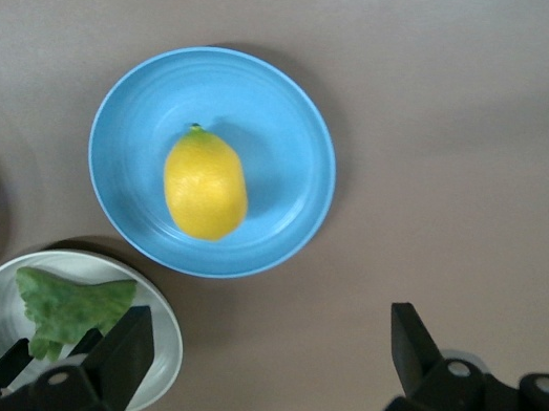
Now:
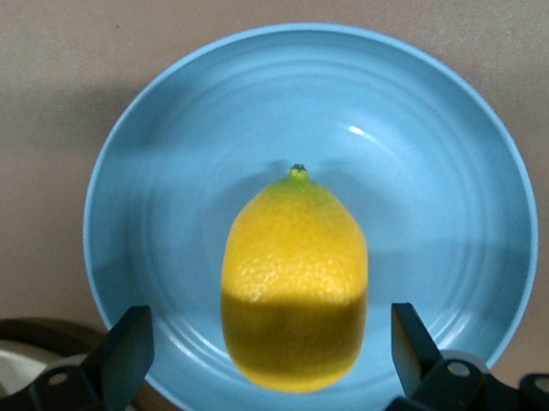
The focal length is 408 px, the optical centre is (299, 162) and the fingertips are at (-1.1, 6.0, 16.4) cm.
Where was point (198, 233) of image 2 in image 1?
[156, 171]
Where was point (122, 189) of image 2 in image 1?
[107, 154]
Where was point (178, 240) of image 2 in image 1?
[146, 178]
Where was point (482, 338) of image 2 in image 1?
[311, 212]
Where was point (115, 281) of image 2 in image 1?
[117, 207]
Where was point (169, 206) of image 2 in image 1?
[136, 158]
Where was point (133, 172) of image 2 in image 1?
[111, 143]
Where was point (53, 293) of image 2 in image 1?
[85, 221]
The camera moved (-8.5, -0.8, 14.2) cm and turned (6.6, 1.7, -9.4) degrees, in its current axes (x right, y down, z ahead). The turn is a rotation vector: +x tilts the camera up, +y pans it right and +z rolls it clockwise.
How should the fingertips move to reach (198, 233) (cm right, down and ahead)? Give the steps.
Same point in image 1: (156, 171)
Lens distortion: small
With the camera's turn undone = (156, 171) rotated by (-6.6, -1.7, 9.4) degrees = (138, 193)
Shift in x = 138 - 198 = -60 px
Pixels from centre = 138 - 299 = -161 px
Depth = (focal length × move right - pixels from centre × move ahead) / shift = (408 × (-8.5) - (-161) × 14.2) / (-60) = (-3468 - (-2286.2)) / (-60) = -1181.8 / (-60) = 19.7 cm
Right of the camera = (x - centre x) × depth / focal length = (198 - 299) × 19.7 / 408 = -4.9 cm
Down from the camera = (y - centre y) × depth / focal length = (233 - 162) × 19.7 / 408 = 3.4 cm
Offset = (right, down, depth) - fingertips = (-4.9, 3.4, 19.7) - (-1.1, 6.0, 16.4) = (-3.8, -2.6, 3.3) cm
Between the fingers? no
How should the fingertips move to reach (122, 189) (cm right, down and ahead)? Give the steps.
Same point in image 1: (107, 154)
Lens distortion: small, but the shift is too small to rely on once the turn is undone
Depth by eye ≈ 18.4 cm
Right of the camera = (x - centre x) × depth / focal length = (122 - 299) × 18.4 / 408 = -8.0 cm
Down from the camera = (y - centre y) × depth / focal length = (189 - 162) × 18.4 / 408 = 1.2 cm
Offset = (right, down, depth) - fingertips = (-8.0, 1.2, 18.4) - (-1.1, 6.0, 16.4) = (-6.9, -4.8, 2.0) cm
Between the fingers? no
